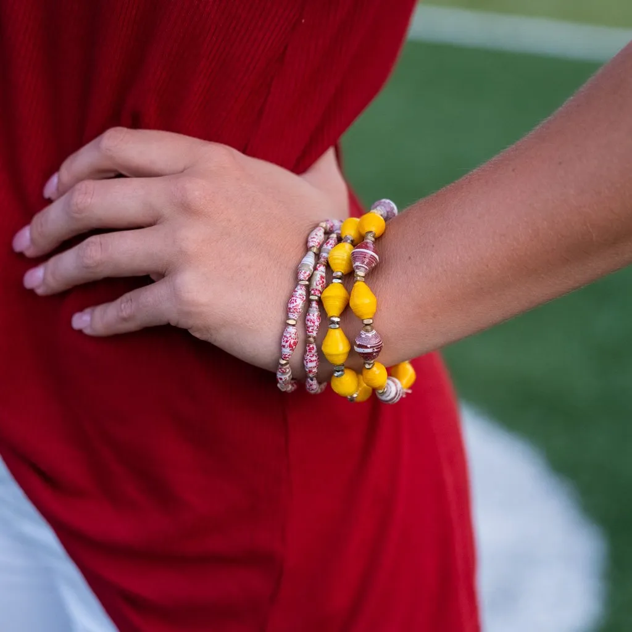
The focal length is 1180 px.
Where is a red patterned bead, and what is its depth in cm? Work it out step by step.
Location: (313, 319)
Endpoints: (311, 337), (314, 300)
Size in pixels = sqrt((314 - 311)^2 + (337 - 300)^2) = 37 px
True size: about 1.4 cm
Depth = focal length * true size / size in pixels = 1180 * 1.4 / 37 = 44.6 cm
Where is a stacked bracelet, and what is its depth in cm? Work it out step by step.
Location: (336, 304)
Endpoints: (341, 222), (343, 395)
Size in pixels = sqrt((343 - 341)^2 + (395 - 222)^2) = 173 px
True size: about 6.7 cm
Depth = focal length * true size / size in pixels = 1180 * 6.7 / 173 = 45.7 cm
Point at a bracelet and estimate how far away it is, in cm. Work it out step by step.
Location: (297, 305)
Endpoints: (289, 391), (323, 221)
Size in pixels = sqrt((323 - 289)^2 + (391 - 221)^2) = 173 px
True size: about 6.7 cm
Depth = focal length * true size / size in pixels = 1180 * 6.7 / 173 = 45.7 cm
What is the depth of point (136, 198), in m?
0.460
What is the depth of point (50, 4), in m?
0.454
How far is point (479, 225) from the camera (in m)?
0.441
